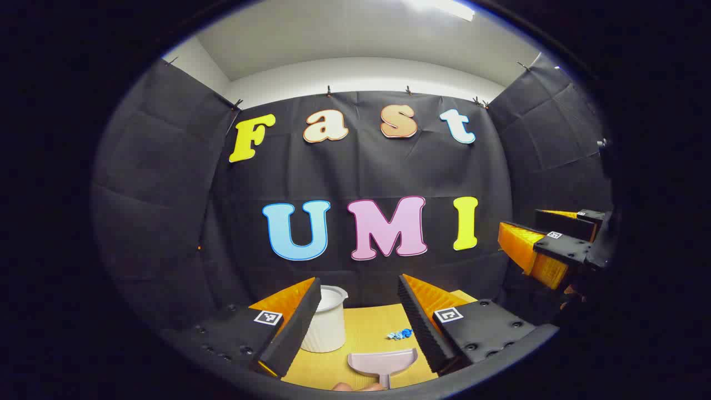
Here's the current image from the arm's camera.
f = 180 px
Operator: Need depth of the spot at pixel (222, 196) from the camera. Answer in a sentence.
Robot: The distance from the camera to the spot at pixel (222, 196) is 736 mm.
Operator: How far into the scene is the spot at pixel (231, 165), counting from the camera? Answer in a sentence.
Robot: The spot at pixel (231, 165) is at a depth of 753 mm.
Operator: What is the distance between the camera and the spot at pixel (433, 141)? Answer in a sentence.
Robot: The depth of the spot at pixel (433, 141) is 760 mm.
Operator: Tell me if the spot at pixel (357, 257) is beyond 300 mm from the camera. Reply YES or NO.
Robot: YES
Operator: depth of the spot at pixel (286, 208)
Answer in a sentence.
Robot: The spot at pixel (286, 208) appears at a camera distance of 731 mm.
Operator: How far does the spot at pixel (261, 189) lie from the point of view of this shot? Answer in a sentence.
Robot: The camera sees the spot at pixel (261, 189) at a depth of 740 mm.
